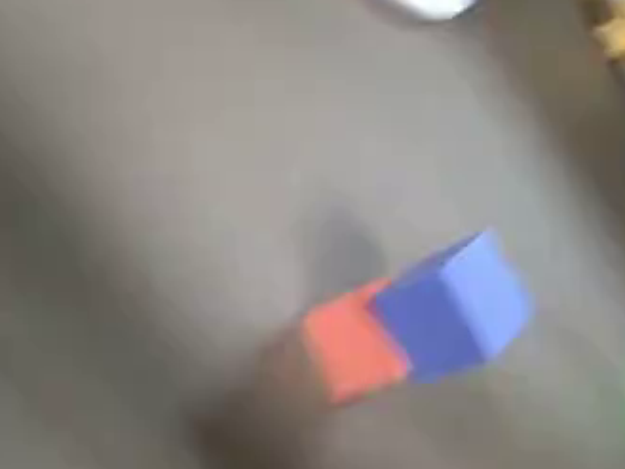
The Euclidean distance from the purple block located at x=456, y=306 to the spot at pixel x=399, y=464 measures 0.153m.
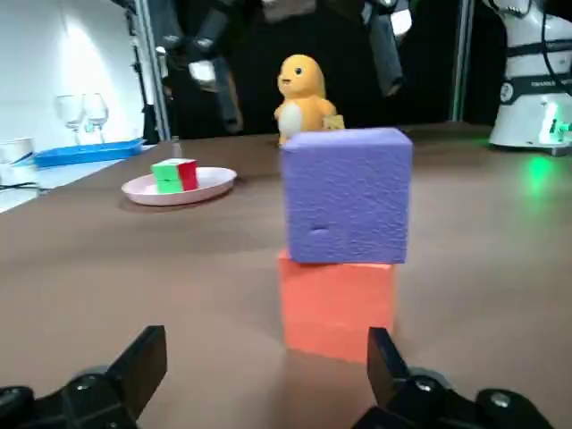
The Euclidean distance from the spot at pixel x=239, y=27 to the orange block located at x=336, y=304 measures 0.283m.
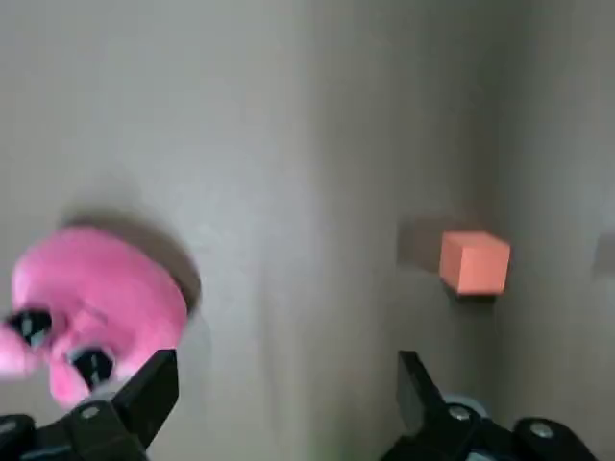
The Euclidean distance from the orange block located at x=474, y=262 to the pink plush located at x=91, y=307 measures 0.433m.
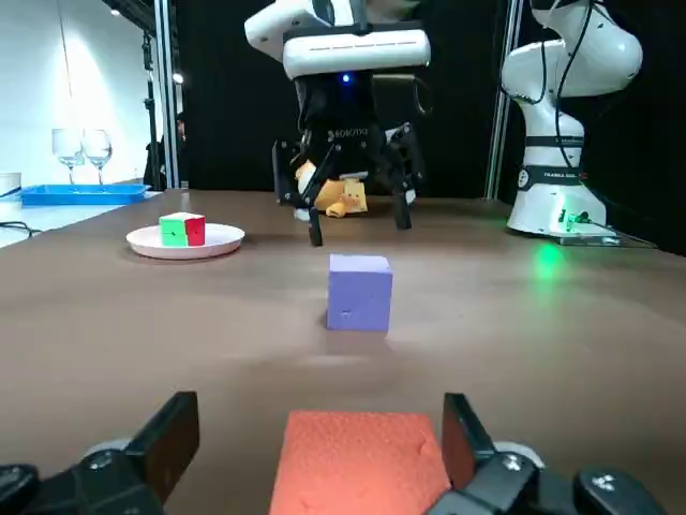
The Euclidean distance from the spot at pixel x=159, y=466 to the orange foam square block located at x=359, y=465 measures 0.070m.
